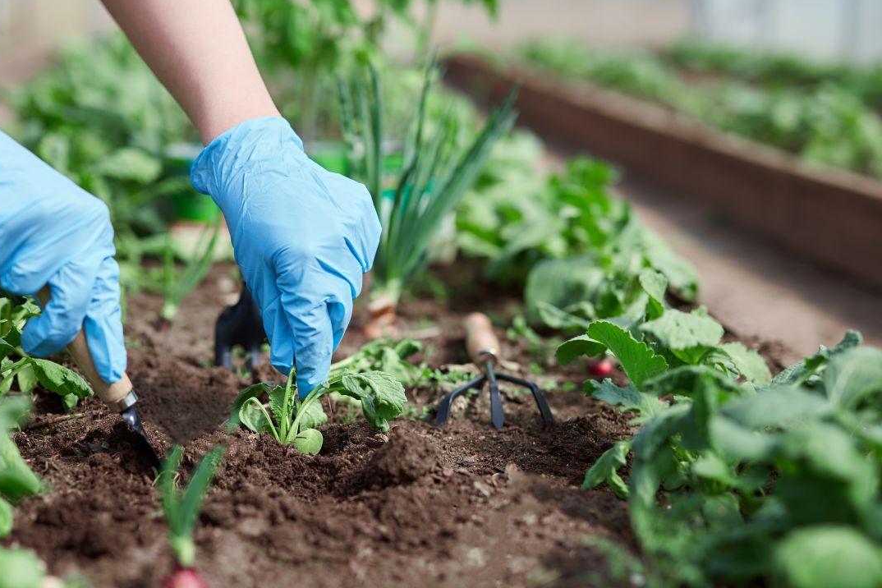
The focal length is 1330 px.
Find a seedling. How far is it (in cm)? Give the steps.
Pixel: (310, 409)
Edges: (228, 419), (404, 395)
Size in pixels = √((404 - 228)² + (419 - 395)²) = 178 px
Real size ≈ 10.7 cm
Depth = focal length × real size / size in pixels = 1330 × 10.7 / 178 = 79.9 cm
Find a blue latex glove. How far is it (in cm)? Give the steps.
Pixel: (291, 240)
Edges: (252, 119), (327, 375)
Size in pixels = √((327 - 252)² + (375 - 119)²) = 267 px
Real size ≈ 16.2 cm
Depth = focal length × real size / size in pixels = 1330 × 16.2 / 267 = 80.7 cm
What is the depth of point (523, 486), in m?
0.764
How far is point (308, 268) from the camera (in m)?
0.793
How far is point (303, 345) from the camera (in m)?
0.793
